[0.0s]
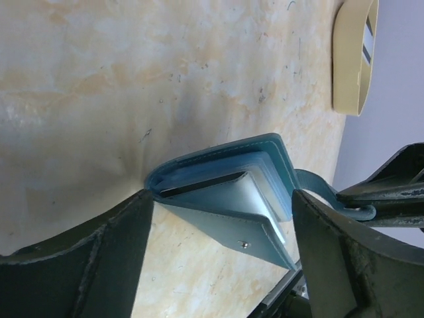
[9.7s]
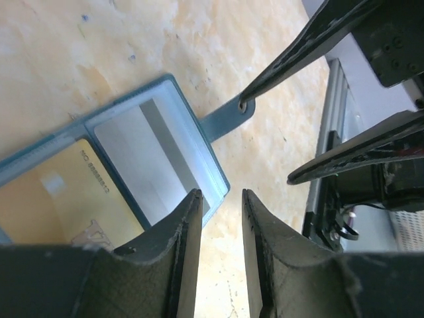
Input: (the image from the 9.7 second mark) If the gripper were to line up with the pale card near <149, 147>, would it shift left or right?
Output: left
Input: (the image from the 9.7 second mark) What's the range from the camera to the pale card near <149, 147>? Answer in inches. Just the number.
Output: 6.8
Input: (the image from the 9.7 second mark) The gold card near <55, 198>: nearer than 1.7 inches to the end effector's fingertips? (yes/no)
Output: no
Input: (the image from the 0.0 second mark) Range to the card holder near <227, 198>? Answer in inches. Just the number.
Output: 5.8
